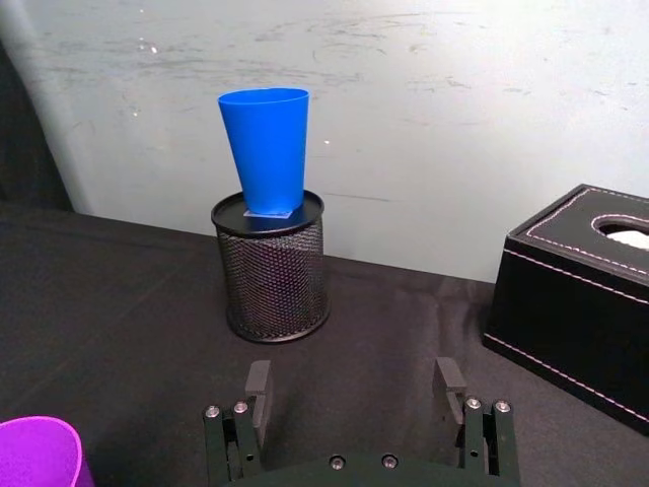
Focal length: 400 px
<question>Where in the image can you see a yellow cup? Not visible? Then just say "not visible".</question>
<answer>not visible</answer>
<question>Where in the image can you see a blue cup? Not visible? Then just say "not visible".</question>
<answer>column 266, row 147</answer>
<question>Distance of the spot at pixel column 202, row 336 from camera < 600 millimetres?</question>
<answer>yes</answer>
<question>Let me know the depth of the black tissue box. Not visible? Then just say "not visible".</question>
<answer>231 millimetres</answer>
